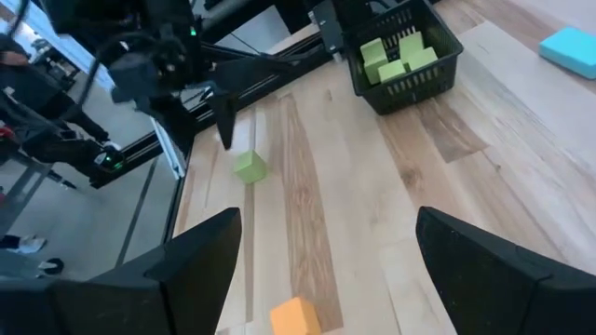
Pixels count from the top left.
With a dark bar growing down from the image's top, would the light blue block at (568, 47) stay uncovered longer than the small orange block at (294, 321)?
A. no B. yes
A. no
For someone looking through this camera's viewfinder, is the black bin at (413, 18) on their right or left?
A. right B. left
A. right
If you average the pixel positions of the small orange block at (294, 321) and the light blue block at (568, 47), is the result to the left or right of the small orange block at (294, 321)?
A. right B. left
A. right
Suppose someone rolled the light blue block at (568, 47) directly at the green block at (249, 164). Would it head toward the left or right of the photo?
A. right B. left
B. left
